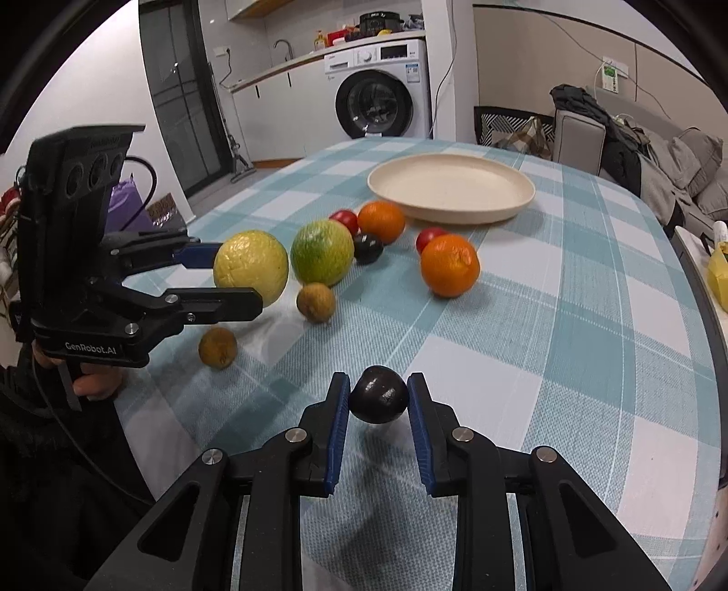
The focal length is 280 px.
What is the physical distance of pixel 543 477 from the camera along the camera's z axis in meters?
0.053

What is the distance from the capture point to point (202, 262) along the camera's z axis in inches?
6.47

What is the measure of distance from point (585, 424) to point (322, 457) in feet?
0.418

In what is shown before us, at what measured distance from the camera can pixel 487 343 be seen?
0.148m

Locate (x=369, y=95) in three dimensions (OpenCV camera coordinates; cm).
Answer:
(-3.8, -117.6, 115.8)

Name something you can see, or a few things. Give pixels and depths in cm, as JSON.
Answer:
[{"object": "small dark fruit", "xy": [379, 394], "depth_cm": 10.7}]

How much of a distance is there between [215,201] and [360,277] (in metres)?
1.956

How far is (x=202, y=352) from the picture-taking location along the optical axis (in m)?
0.141

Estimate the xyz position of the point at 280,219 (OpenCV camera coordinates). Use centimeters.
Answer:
(-10.9, -10.6, 28.8)

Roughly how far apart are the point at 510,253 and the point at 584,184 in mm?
284

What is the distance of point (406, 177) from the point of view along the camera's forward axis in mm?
312

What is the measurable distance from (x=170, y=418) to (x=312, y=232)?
6.10 inches

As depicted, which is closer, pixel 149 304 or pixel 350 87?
pixel 149 304

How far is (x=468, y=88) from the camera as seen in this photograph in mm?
1030

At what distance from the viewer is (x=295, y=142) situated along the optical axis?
1.577m

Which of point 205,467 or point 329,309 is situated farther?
point 329,309

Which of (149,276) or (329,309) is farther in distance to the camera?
(149,276)

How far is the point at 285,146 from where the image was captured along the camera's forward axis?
163.6 centimetres
